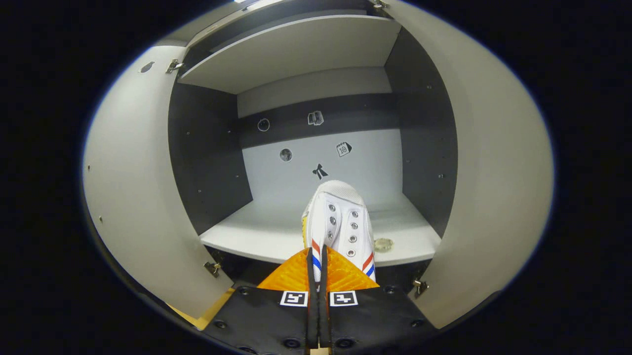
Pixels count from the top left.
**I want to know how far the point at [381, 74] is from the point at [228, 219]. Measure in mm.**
641 mm

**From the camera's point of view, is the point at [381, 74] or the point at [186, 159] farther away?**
the point at [381, 74]

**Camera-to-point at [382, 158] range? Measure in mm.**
407 mm

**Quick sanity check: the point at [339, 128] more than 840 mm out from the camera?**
no

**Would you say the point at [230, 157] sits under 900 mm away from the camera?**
yes

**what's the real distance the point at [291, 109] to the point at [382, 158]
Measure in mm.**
307 mm

